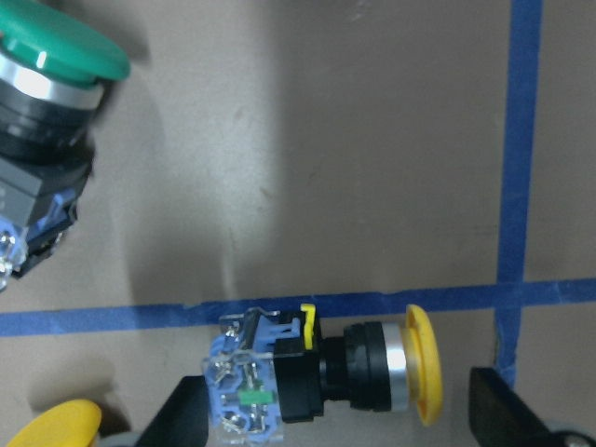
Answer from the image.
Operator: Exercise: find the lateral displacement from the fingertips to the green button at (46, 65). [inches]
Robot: To be in line with the green button at (46, 65), the fingertips should slide 3.0 inches to the left.
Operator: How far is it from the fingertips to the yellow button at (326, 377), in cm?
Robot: The straight-line distance between the gripper tips and the yellow button at (326, 377) is 2.5 centimeters.
